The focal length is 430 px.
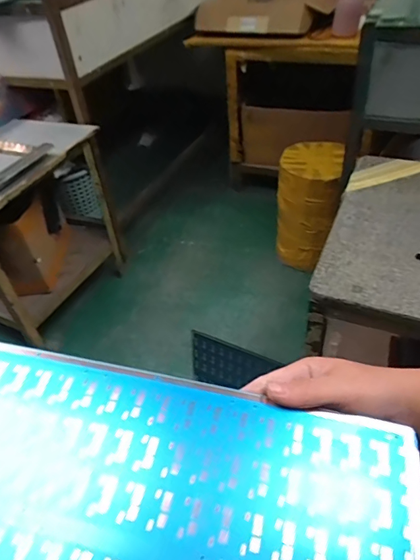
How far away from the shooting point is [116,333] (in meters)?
1.217

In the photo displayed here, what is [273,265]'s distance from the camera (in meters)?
1.384

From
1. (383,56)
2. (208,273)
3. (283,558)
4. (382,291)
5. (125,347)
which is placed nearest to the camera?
(283,558)

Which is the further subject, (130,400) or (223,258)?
(223,258)

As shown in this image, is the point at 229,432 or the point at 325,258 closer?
the point at 229,432

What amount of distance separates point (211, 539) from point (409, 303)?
1.392ft

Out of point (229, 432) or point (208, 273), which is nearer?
point (229, 432)

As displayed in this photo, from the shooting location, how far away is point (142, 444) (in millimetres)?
297

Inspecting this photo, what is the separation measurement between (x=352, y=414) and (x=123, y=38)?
122.0 cm

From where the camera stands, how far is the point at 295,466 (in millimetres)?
287

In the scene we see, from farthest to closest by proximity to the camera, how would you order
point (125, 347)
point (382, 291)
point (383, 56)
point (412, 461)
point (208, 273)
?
point (208, 273) → point (125, 347) → point (383, 56) → point (382, 291) → point (412, 461)

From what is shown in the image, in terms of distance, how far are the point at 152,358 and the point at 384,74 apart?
838 mm

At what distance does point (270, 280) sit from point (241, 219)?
34.9cm

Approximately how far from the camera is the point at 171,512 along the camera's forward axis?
0.271 meters

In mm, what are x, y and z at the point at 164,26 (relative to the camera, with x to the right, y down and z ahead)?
(-148, -824, 1377)

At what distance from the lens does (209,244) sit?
1466 mm

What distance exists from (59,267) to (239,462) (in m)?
1.019

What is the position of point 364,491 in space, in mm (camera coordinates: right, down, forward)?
(99, 136, 278)

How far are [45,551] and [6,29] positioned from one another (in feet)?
3.733

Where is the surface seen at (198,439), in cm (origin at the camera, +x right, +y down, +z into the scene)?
(-0.8, 11.1, 29.9)

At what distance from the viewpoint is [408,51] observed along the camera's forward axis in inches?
28.24

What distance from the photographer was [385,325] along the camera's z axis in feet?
1.917

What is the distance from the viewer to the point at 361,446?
0.295 meters
